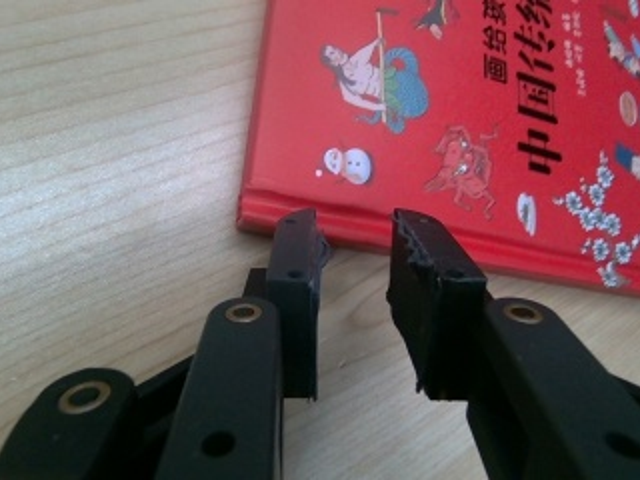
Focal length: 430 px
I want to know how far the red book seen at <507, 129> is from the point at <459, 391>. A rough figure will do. Just about 9 cm.
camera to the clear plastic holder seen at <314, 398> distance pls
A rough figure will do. I'd need a view that shows the clear plastic holder, and this one doesn't.
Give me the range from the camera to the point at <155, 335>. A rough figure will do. The camera is 10 cm from the point at <155, 335>.
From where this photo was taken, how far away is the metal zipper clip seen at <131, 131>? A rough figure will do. I can't spot any metal zipper clip.
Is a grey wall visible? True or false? False.
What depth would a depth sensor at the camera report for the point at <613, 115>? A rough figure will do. I'd say 15 cm.
